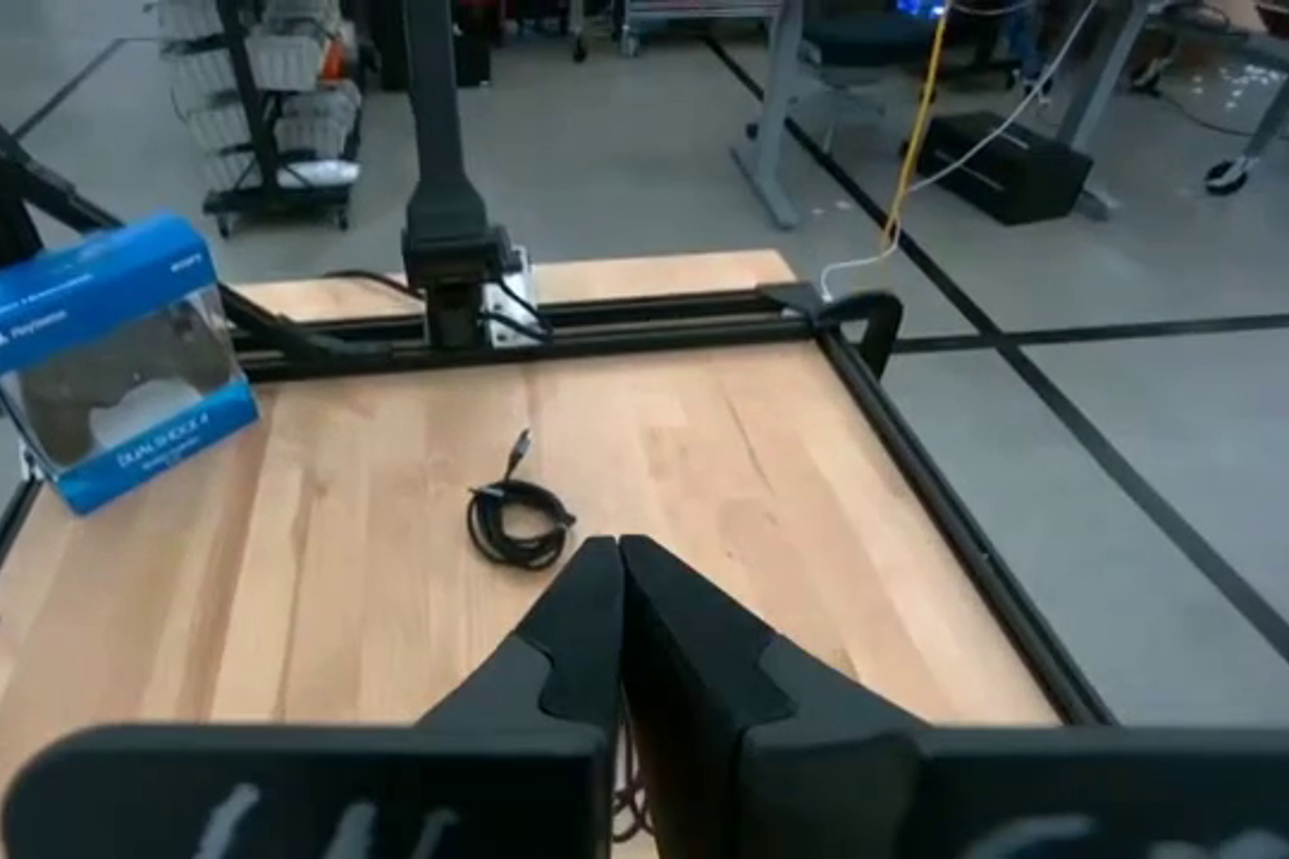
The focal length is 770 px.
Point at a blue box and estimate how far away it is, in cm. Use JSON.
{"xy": [91, 325], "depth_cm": 54.4}
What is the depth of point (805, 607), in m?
0.538
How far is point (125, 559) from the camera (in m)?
0.578
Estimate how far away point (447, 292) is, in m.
0.707
